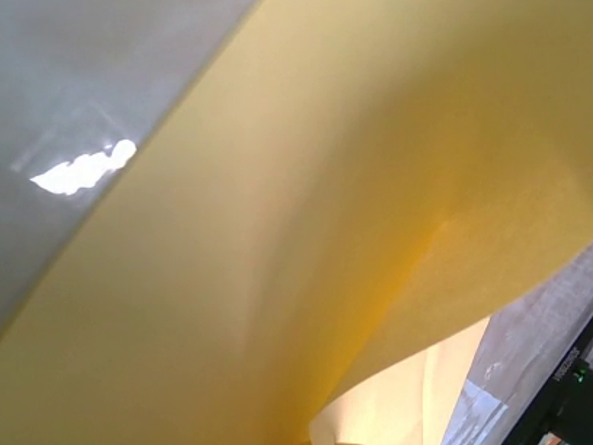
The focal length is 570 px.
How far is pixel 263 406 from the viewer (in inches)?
3.02

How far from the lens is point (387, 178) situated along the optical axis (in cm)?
7.6

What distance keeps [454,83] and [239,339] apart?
1.71 inches

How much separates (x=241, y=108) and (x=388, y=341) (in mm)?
49

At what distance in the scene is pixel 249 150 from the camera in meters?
0.06

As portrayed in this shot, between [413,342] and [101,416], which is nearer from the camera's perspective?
[101,416]

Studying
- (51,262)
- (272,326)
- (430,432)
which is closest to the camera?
(51,262)

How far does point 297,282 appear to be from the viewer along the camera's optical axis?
7.1cm

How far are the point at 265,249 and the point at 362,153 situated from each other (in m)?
0.02

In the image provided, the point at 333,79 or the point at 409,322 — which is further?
the point at 409,322

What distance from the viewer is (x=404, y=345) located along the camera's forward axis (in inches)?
3.46

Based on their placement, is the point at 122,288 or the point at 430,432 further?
the point at 430,432

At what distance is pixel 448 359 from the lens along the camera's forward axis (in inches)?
5.64

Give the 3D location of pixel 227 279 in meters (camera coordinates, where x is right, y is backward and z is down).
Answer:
(-0.007, -0.062, 0.006)

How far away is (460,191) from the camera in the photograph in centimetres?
8.8

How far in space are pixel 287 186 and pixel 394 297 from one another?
0.119ft

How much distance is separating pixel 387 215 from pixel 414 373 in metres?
0.06

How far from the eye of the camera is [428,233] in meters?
0.09

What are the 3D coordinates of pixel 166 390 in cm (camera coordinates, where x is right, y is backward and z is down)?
(-1.4, -6.2, 1.8)

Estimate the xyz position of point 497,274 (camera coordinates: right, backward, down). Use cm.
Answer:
(3.2, -8.9, 0.8)

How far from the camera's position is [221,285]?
61mm

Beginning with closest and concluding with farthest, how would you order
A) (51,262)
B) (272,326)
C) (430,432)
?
(51,262)
(272,326)
(430,432)

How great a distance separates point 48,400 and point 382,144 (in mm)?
47
